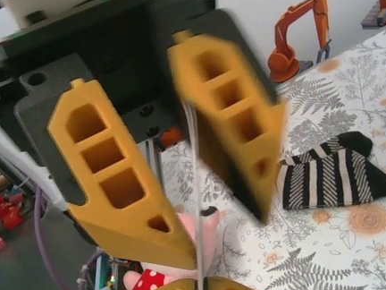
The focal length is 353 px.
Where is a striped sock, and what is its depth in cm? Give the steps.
Location: (333, 178)
Endpoints: (280, 190), (380, 171)
Size in the image = √((380 - 280)² + (190 - 171)²) = 102 px
Physical size ≈ 12.4 cm
Depth = focal length · physical size / size in the image = 353 · 12.4 / 102 = 42.9 cm
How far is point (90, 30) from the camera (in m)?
0.122
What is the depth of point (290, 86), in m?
0.685
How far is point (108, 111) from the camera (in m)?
0.108
